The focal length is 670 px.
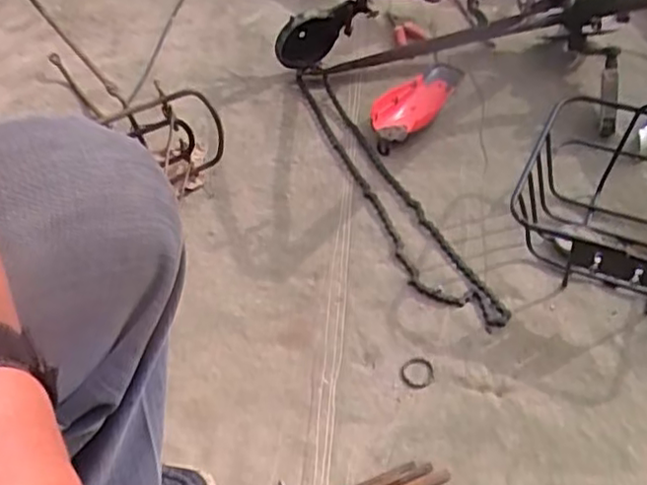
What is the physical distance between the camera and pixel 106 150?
336 mm

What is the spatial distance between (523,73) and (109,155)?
808 mm

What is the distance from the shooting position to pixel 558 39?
98.6 cm

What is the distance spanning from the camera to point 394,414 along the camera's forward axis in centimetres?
71.3

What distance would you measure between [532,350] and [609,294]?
0.12 metres

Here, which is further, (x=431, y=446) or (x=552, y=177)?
(x=552, y=177)

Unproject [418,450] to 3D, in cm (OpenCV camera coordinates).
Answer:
(9.7, 21.3, 68.5)

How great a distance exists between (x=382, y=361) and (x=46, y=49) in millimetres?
854

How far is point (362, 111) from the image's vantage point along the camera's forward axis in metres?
1.00

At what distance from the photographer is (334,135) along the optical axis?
97.7 centimetres

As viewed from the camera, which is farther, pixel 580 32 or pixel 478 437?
pixel 580 32

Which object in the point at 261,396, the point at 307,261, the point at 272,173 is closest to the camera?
the point at 261,396

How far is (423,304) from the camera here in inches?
31.12

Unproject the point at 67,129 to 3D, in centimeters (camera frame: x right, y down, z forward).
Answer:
(-12.8, -5.6, 33.5)

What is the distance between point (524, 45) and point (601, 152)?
249mm

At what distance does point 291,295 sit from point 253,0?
2.420 feet

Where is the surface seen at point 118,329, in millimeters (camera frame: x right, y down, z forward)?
(-105, 45, 344)

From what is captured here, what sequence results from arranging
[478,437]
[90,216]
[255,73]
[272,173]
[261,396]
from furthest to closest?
[255,73]
[272,173]
[261,396]
[478,437]
[90,216]

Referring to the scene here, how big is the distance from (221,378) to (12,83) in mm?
795

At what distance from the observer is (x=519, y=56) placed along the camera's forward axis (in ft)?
3.33

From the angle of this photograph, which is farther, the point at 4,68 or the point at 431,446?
the point at 4,68

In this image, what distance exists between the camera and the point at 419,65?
3.304 ft

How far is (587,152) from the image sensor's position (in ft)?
2.74
